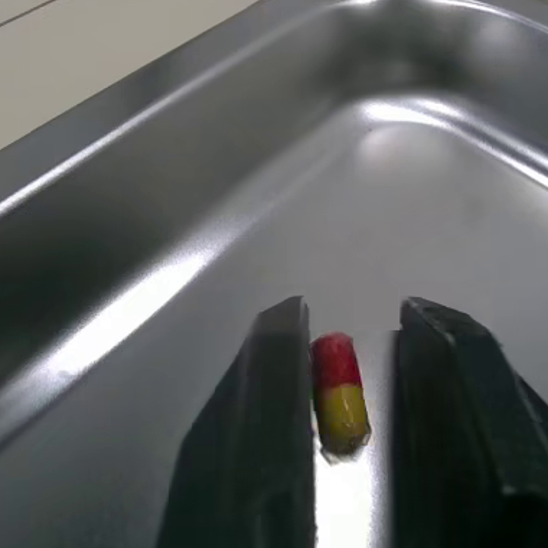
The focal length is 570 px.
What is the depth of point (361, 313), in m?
0.11
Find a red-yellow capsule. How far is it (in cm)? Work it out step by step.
Pixel: (343, 426)
Opposite edges: (329, 335), (348, 453)
Span in the image = √((348 − 329)² + (453 − 335)²) = 120 px
True span ≈ 1.9 cm
Distance = focal length × true span ÷ span in the image = 570 × 1.9 ÷ 120 = 9.0 cm
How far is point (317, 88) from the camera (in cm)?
12.5
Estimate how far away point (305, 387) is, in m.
0.07
